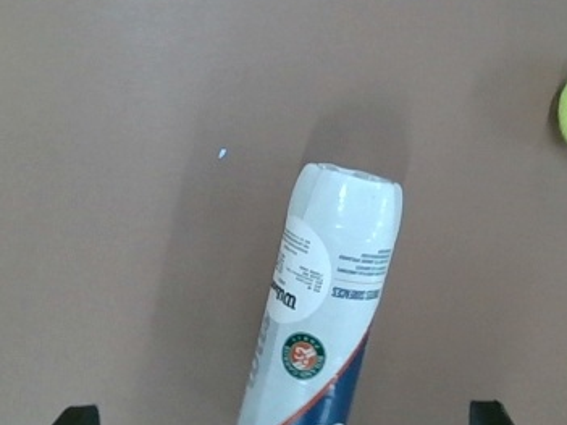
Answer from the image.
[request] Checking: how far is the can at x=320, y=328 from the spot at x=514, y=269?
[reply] 17.7 centimeters
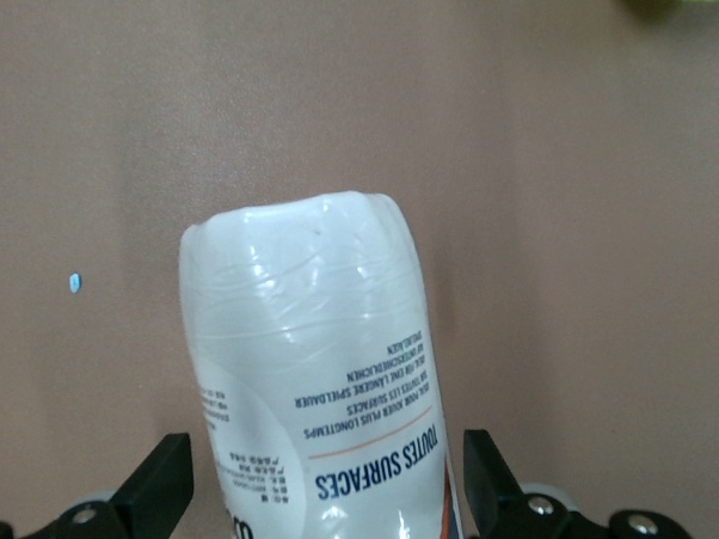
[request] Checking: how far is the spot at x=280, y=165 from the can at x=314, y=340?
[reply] 8.7 centimeters
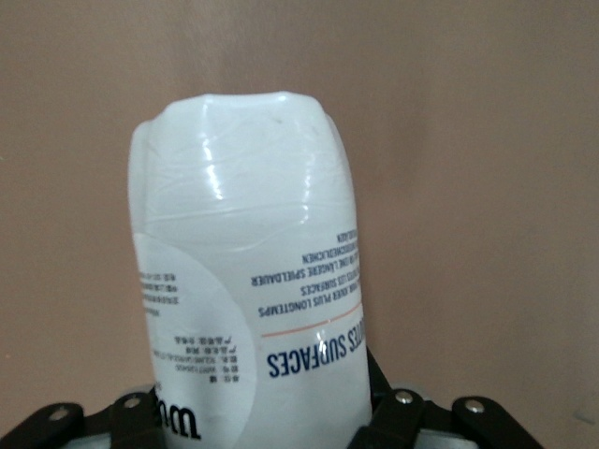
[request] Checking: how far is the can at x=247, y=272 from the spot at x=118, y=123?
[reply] 18.3 centimeters
